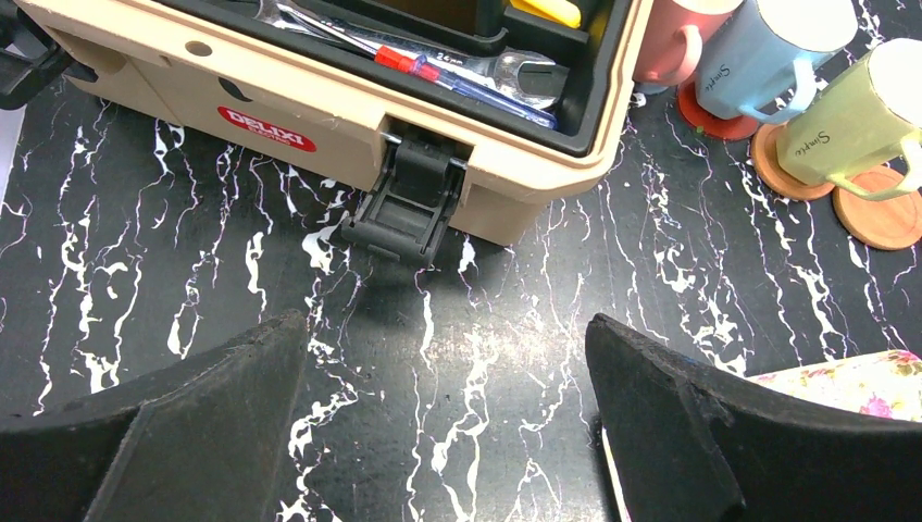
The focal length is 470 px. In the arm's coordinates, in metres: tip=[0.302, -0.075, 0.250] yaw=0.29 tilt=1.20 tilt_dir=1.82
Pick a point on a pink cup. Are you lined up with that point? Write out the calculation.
Pink cup: pixel (667, 49)
Spot straight below the gripper: (418, 380)
Error right in the image ≈ 0.206 m
Error up in the image ≈ 0.273 m
Image right, in the arm's axes = (cos(yaw), sin(yaw)) = (cos(0.29), sin(0.29)) = (0.958, 0.286)
Image up, in the arm's axes = (-sin(yaw), cos(yaw)) = (-0.286, 0.958)
Move = error right * image right + error up * image up = 0.206 * (0.958, 0.286) + 0.273 * (-0.286, 0.958) = (0.119, 0.320) m
New position = tip + move = (0.302, -0.075) + (0.119, 0.320) = (0.421, 0.245) m
Distance to move = sqrt(0.119^2 + 0.320^2) = 0.341 m
Lined up (within 0.02 m)? 0.341 >= 0.02, so no
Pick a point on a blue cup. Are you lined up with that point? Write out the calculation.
Blue cup: pixel (782, 37)
Spot straight below the gripper: (418, 380)
Error right in the image ≈ 0.271 m
Error up in the image ≈ 0.250 m
Image right, in the arm's axes = (cos(yaw), sin(yaw)) = (cos(0.29), sin(0.29)) = (0.958, 0.286)
Image up, in the arm's axes = (-sin(yaw), cos(yaw)) = (-0.286, 0.958)
Move = error right * image right + error up * image up = 0.271 * (0.958, 0.286) + 0.250 * (-0.286, 0.958) = (0.188, 0.317) m
New position = tip + move = (0.302, -0.075) + (0.188, 0.317) = (0.490, 0.242) m
Distance to move = sqrt(0.188^2 + 0.317^2) = 0.369 m
Lined up (within 0.02 m)? 0.369 >= 0.02, so no
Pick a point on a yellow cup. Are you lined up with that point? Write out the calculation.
Yellow cup: pixel (856, 129)
Spot straight below the gripper: (418, 380)
Error right in the image ≈ 0.339 m
Error up in the image ≈ 0.187 m
Image right, in the arm's axes = (cos(yaw), sin(yaw)) = (cos(0.29), sin(0.29)) = (0.958, 0.286)
Image up, in the arm's axes = (-sin(yaw), cos(yaw)) = (-0.286, 0.958)
Move = error right * image right + error up * image up = 0.339 * (0.958, 0.286) + 0.187 * (-0.286, 0.958) = (0.271, 0.276) m
New position = tip + move = (0.302, -0.075) + (0.271, 0.276) = (0.573, 0.201) m
Distance to move = sqrt(0.271^2 + 0.276^2) = 0.387 m
Lined up (within 0.02 m)? 0.387 >= 0.02, so no
